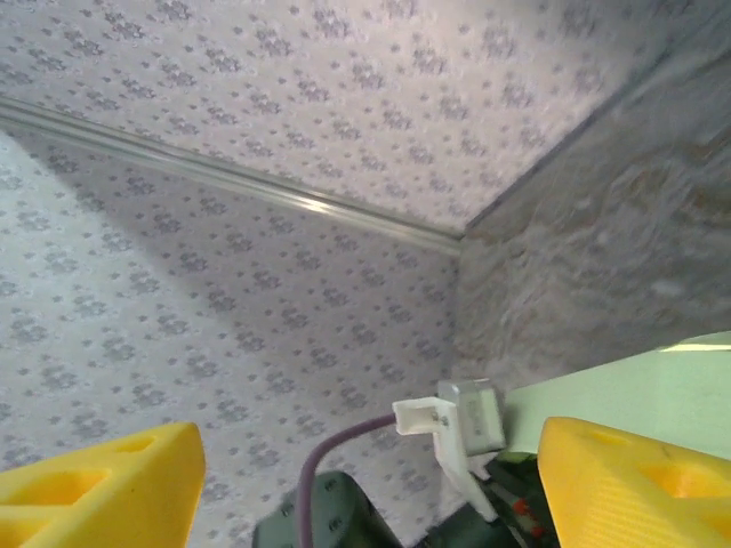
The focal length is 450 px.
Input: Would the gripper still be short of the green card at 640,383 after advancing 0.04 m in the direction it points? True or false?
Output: True.
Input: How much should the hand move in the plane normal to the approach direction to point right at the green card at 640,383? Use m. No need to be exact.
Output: 0.10 m right, then 0.03 m down.
